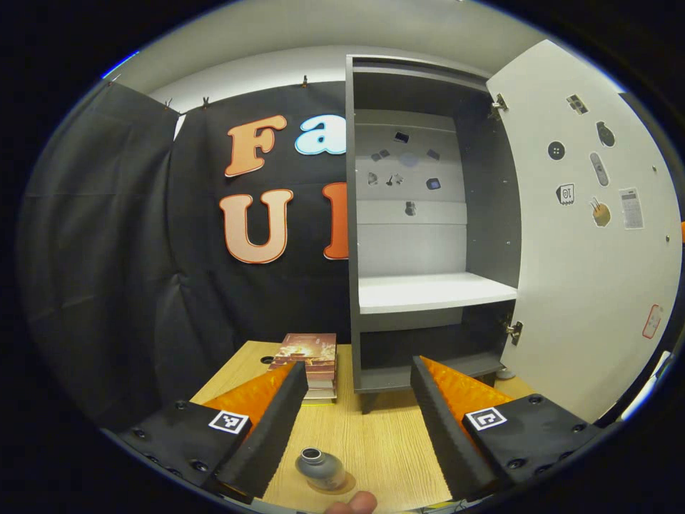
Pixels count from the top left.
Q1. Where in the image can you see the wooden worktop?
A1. (377, 435)

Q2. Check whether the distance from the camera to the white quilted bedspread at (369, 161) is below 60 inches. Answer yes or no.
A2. not visible

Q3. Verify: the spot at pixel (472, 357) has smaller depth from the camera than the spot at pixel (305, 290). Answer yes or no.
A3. yes

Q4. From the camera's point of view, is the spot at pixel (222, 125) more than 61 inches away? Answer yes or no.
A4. no

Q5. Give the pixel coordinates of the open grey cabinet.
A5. (427, 235)

